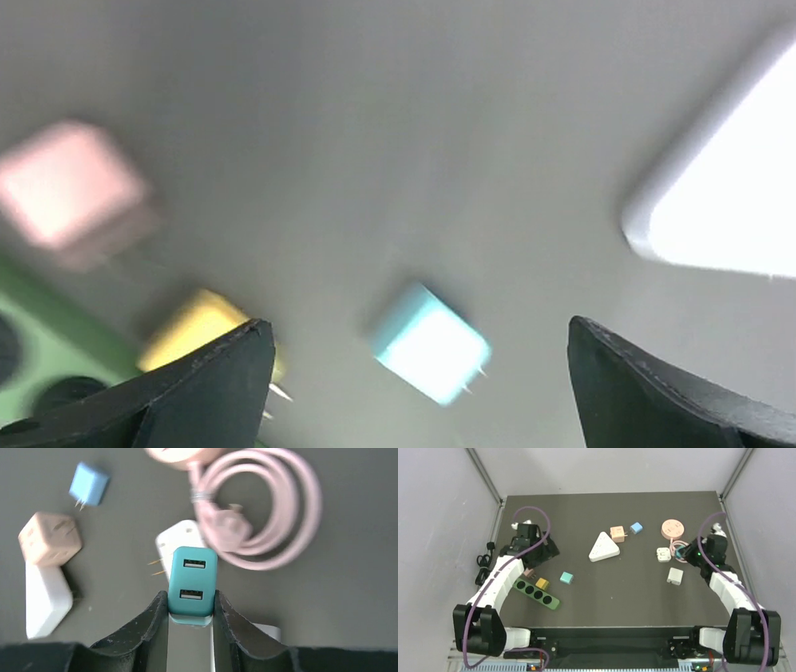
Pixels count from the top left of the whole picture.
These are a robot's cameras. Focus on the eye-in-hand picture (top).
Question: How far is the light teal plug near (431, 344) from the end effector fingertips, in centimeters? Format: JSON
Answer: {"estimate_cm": 10.9}

